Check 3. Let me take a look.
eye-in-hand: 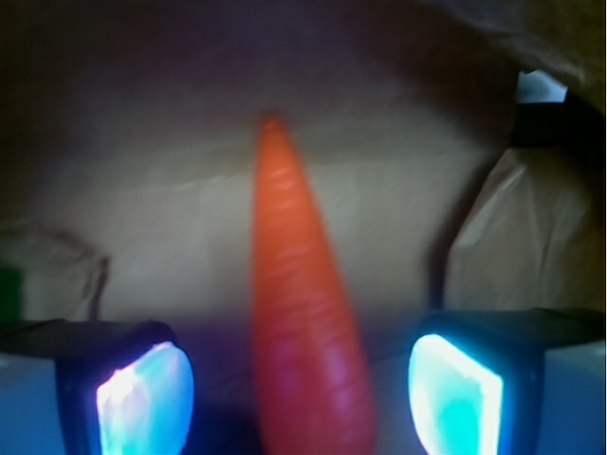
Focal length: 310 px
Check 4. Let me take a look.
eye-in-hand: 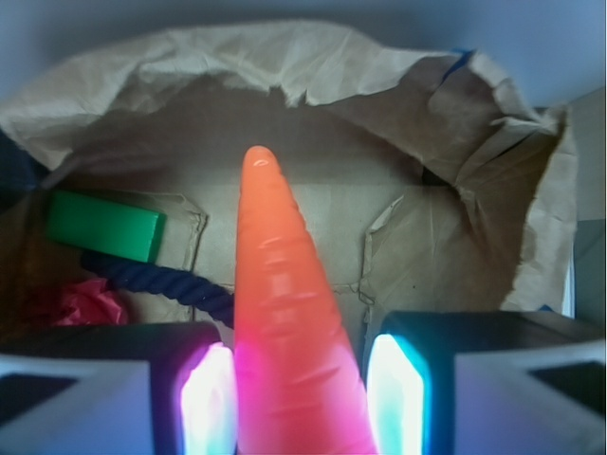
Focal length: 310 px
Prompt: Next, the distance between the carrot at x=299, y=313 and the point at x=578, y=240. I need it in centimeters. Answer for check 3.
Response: 10.6 cm.

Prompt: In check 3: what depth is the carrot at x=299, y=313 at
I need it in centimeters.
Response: 7.2 cm.

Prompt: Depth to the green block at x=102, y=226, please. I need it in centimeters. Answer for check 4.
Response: 16.7 cm.

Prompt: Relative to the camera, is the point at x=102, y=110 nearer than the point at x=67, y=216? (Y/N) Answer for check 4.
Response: Y.

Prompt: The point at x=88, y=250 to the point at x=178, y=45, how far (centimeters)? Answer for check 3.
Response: 6.0 cm.

